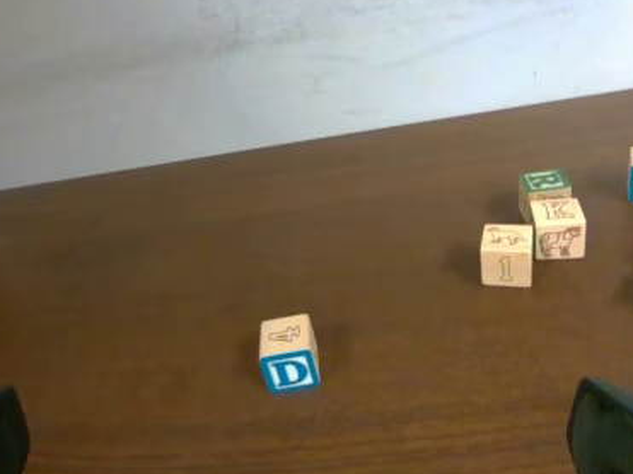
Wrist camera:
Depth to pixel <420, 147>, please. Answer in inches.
21.8

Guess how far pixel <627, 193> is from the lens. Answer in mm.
419

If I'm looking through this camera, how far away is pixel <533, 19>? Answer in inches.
21.4

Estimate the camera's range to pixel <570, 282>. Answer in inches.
13.9

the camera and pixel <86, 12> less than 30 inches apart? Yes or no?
yes

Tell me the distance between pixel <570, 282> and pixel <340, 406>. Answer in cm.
16.7

